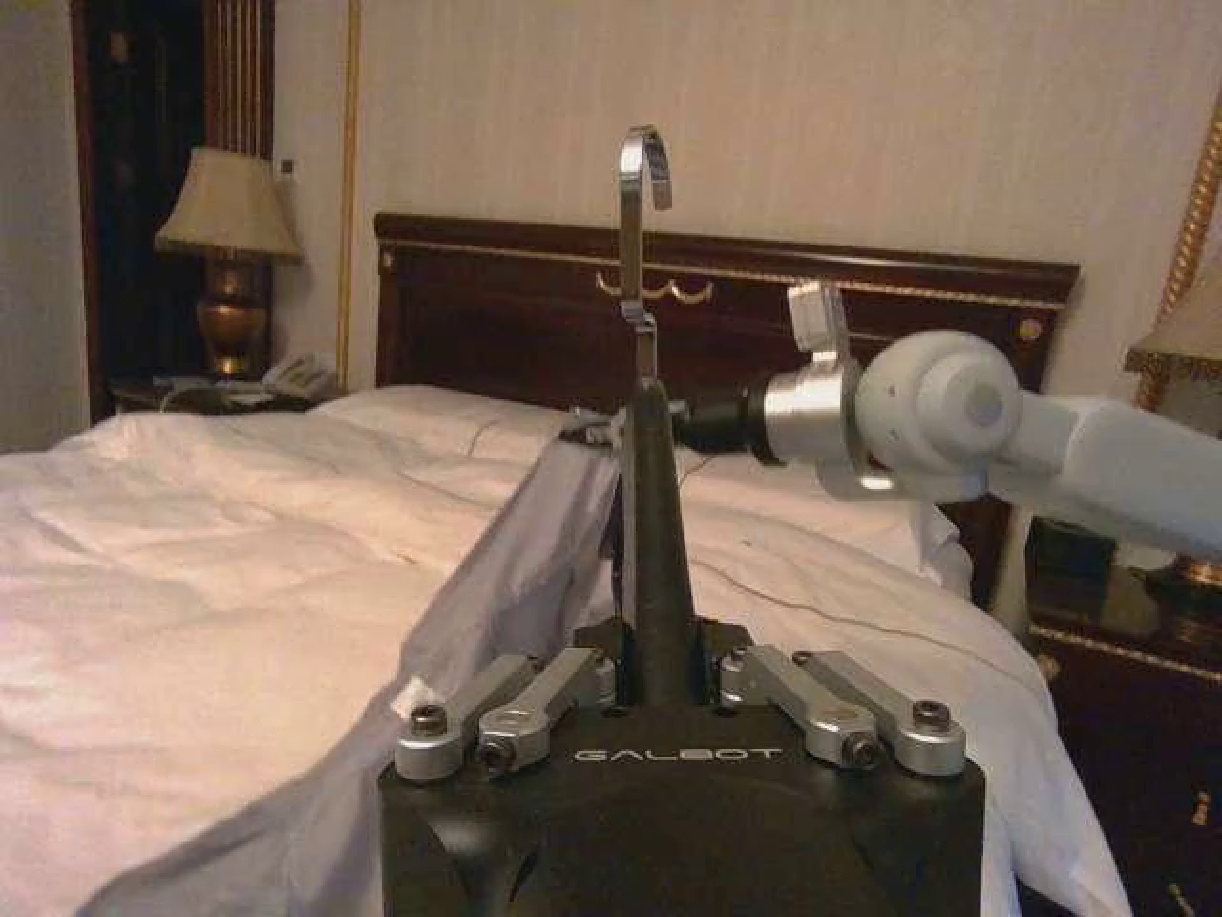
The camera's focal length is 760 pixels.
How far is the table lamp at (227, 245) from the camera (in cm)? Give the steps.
Actual size ≈ 57.2 cm
Opposite edges: (200, 325), (257, 159)
Apparent size = √((257 - 200)² + (325 - 159)²) = 176 px
Depth = focal length · actual size / apparent size = 760 · 57.2 / 176 = 247.0 cm
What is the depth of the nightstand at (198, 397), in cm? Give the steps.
Actual size ≈ 61.8 cm
Opposite edges: (111, 395), (308, 400)
Apparent size = √((308 - 111)² + (400 - 395)²) = 197 px
Depth = focal length · actual size / apparent size = 760 · 61.8 / 197 = 238.4 cm
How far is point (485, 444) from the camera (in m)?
1.89
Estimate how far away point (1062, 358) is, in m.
1.67
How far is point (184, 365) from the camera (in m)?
3.49
